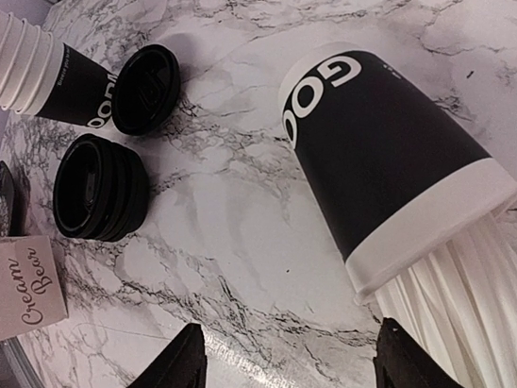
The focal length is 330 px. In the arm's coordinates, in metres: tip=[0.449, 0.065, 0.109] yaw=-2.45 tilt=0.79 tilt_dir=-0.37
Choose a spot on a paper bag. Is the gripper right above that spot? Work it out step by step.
Paper bag: pixel (27, 295)
Going straight down, the gripper lands at: (363, 295)
Offset right in the picture ≈ -0.351 m
Offset up in the picture ≈ -0.042 m
Picture right, in the arm's axes = (cos(yaw), sin(yaw)) = (cos(-2.45), sin(-2.45)) = (-0.770, -0.638)
Picture up, in the arm's axes = (-sin(yaw), cos(yaw)) = (0.638, -0.770)
Move = offset right × picture right + offset up × picture up = -0.351 × (-0.770, -0.638) + (-0.042) × (0.638, -0.770) = (0.243, 0.256) m
New position = tip + move = (0.449, 0.065) + (0.243, 0.256) = (0.692, 0.321) m
Length of the move = √(0.243² + 0.256²) = 0.353 m
Lined up (within 0.02 m)? 0.353 ≥ 0.02, so no
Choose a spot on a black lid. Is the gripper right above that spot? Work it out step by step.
Black lid: pixel (147, 88)
Going straight down, the gripper lands at: (363, 295)
Offset right in the picture ≈ -0.199 m
Offset up in the picture ≈ 0.182 m
Picture right, in the arm's axes = (cos(yaw), sin(yaw)) = (cos(-2.45), sin(-2.45)) = (-0.770, -0.638)
Picture up, in the arm's axes = (-sin(yaw), cos(yaw)) = (0.638, -0.770)
Move = offset right × picture right + offset up × picture up = -0.199 × (-0.770, -0.638) + 0.182 × (0.638, -0.770) = (0.269, -0.013) m
New position = tip + move = (0.449, 0.065) + (0.269, -0.013) = (0.718, 0.052) m
Length of the move = √(0.269² + (-0.013)²) = 0.269 m
Lined up (within 0.02 m)? 0.269 ≥ 0.02, so no
